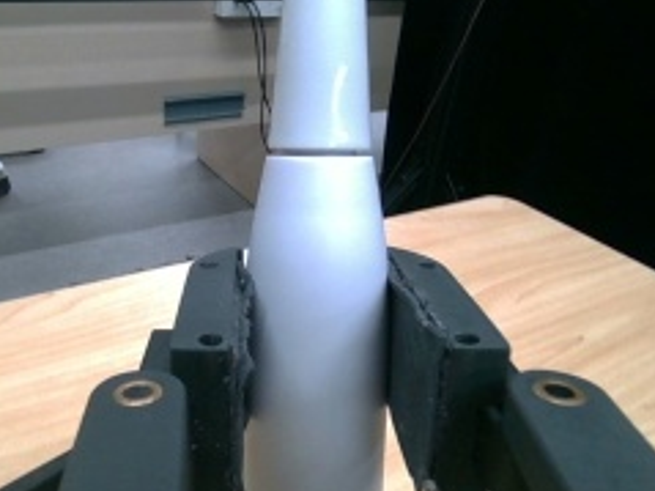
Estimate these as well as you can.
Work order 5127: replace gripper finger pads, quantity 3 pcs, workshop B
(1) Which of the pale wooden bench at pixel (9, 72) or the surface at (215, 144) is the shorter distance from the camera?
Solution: the pale wooden bench at pixel (9, 72)
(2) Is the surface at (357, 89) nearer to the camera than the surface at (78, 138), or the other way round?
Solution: the surface at (357, 89)
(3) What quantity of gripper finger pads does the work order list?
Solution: The work order lists 3 pcs of gripper finger pads.
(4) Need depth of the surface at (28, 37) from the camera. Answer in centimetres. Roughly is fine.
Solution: 112 centimeters
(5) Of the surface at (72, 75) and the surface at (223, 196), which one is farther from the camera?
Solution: the surface at (223, 196)
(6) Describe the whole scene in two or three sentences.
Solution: Two dark gripper fingers are on either side of a smooth, white, tapered object that looks like a bottle or a similar container. Behind it is a table with a light wood-grain top. Further back there is a grey floor, a beige panel with dark cables hanging down, and a black area on the right.
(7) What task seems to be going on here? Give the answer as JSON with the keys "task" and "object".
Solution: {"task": "gripping or holding an object", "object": "white tapered bottle-like item"}
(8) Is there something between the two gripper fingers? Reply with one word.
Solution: Yes
